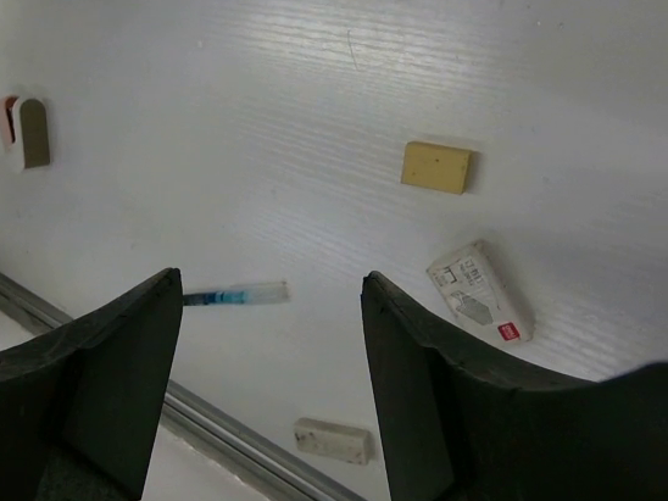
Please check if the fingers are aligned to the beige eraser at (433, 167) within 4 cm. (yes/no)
No
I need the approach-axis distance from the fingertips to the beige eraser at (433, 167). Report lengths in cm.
Estimated 9.7 cm.
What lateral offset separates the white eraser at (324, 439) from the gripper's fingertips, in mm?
I'd say 31 mm to the right.
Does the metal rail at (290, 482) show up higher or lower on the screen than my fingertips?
The metal rail at (290, 482) is lower in the frame.
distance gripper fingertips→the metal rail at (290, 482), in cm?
Close to 29.0 cm.
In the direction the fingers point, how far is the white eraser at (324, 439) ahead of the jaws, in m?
0.015 m in the pointing direction.
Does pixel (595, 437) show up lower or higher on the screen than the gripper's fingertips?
In the photo, pixel (595, 437) appears lower than the gripper's fingertips.
